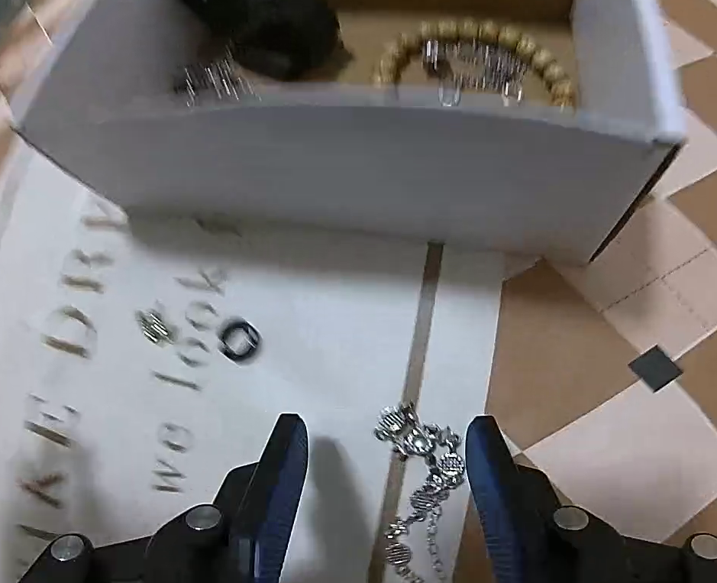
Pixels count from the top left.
Q: In terms of depth, which comes first from the camera: pixel [657, 221] or pixel [139, 80]?
A: Pixel [657, 221] is in front.
Q: distance pixel [182, 330] and pixel [314, 429]
A: Roughly 5.9 centimeters in a straight line.
Q: In this picture, how far from the camera is pixel [139, 118]?
A: It's about 9.9 centimeters away.
Q: At what distance from the camera does pixel [182, 330] appear?
A: It's about 15.6 centimeters away.
